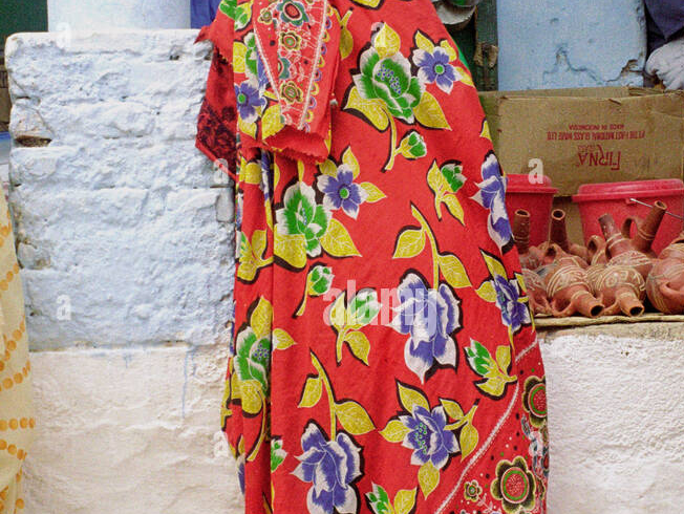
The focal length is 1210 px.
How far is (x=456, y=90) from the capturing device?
292 centimetres

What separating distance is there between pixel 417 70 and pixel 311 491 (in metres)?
1.02

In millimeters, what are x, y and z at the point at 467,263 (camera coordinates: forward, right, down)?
(2829, 292, 16)

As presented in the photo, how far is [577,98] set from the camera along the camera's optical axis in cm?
429

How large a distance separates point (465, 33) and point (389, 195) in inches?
105

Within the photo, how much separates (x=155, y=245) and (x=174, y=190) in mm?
149

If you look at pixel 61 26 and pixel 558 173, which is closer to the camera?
pixel 61 26

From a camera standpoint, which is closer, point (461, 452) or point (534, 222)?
point (461, 452)

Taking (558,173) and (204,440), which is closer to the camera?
(204,440)

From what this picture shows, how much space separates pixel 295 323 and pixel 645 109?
1.99 m

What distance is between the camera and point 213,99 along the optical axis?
10.0ft

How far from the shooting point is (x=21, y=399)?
2.81 meters

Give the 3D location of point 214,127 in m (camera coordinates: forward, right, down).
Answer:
(3.06, -0.32, -0.32)

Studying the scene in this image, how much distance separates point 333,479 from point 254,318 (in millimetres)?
429

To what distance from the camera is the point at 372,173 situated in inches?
112

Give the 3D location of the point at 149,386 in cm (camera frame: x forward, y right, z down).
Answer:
(305, -48, 33)

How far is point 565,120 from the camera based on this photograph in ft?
13.9

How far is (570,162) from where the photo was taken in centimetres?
424

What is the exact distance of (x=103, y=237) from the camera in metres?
3.09

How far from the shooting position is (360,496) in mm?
2757

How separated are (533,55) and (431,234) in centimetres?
274
